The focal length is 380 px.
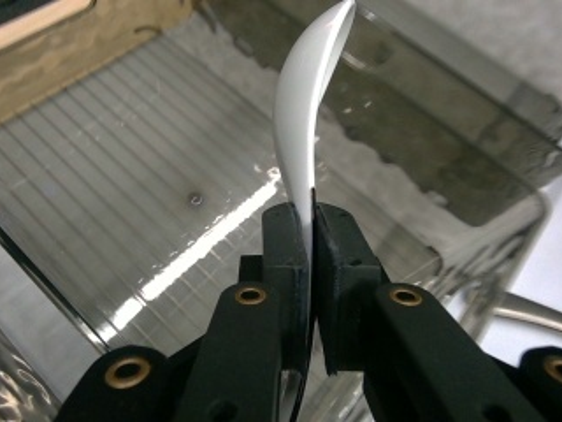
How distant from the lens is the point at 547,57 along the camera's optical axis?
0.288 m

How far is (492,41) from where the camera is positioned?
30.5 cm

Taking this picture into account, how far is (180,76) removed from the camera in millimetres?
250

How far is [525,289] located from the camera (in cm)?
22.6

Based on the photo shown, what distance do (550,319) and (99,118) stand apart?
11.27 inches

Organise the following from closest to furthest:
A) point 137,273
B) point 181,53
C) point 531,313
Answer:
1. point 137,273
2. point 531,313
3. point 181,53

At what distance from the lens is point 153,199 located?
211mm

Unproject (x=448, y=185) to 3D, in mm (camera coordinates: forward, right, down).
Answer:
(189, 82, -13)

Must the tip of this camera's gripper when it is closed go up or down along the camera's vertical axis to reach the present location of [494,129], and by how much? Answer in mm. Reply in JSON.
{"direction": "up", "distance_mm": 46}

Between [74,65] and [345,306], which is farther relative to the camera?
[74,65]

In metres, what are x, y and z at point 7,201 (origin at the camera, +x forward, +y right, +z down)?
(0.199, -0.146, -0.005)

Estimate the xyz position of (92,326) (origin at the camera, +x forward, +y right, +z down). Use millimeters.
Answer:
(179, -91, 55)

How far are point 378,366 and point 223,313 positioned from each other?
1.19 inches

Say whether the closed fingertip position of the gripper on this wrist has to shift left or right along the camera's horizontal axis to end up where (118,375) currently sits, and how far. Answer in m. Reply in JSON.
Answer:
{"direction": "left", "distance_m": 0.030}

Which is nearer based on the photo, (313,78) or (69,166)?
(313,78)

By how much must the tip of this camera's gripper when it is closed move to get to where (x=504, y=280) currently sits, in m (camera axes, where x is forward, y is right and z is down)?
(0.027, 0.076, 0.018)

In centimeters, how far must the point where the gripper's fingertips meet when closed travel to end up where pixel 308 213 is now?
1.4

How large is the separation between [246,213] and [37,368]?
0.123m

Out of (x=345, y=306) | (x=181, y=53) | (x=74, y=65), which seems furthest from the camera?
(x=181, y=53)

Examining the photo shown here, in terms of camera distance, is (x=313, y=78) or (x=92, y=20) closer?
(x=313, y=78)

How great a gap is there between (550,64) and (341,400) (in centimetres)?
28.5

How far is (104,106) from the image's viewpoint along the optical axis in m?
0.231

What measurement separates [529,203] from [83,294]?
0.207 m

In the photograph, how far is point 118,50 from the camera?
0.819 feet

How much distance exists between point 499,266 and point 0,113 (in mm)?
269

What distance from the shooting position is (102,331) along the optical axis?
17.9 cm

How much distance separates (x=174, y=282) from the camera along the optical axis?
0.194 m
